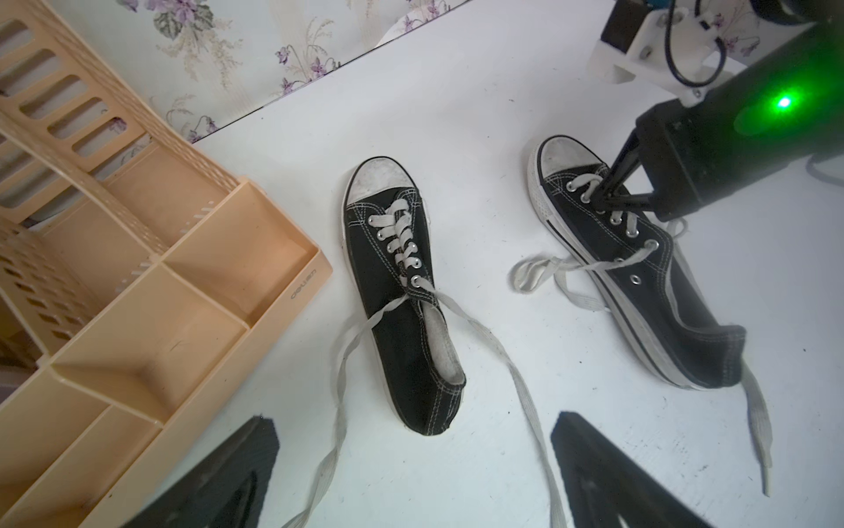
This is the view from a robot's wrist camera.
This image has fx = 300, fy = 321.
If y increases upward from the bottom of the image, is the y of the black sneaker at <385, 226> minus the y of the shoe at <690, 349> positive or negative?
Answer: Positive
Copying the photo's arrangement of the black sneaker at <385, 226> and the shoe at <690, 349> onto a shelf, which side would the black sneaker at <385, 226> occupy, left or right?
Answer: Left
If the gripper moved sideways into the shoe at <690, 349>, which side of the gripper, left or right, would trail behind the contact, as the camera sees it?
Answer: Left
